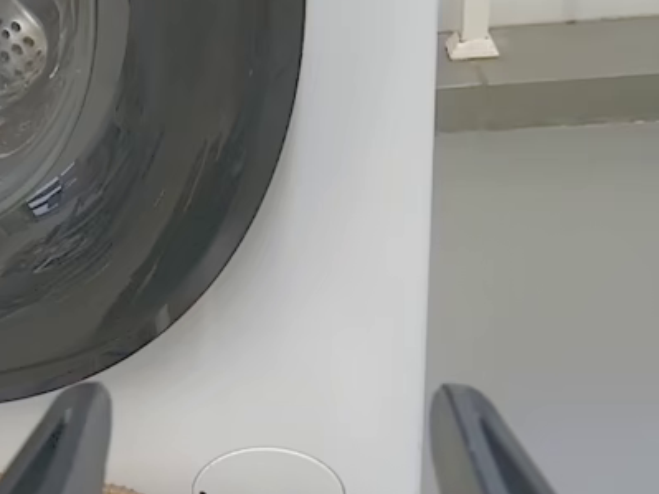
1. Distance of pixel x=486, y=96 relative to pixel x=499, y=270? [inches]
Around 13.1in, point to point.
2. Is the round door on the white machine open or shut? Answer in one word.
Shut
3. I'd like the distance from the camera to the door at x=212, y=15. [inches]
12.7in from the camera.
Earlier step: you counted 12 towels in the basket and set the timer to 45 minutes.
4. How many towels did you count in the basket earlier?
12 towels
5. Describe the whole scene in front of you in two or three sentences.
A white front-loading machine with a big, dark round door fills the left and middle of the view. To its right are a plain grey floor and a raised grey ledge with a pale post standing on it. Two grey gripper fingers reach in from the bottom edge.
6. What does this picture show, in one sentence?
It shows a close view of the front of a white washer-type machine with a dark round door, beside a grey floor, with your gripper fingers at the bottom.
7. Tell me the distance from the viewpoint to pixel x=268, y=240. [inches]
Depth: 16.9in.
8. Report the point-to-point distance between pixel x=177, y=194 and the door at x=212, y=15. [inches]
approx 3.2in
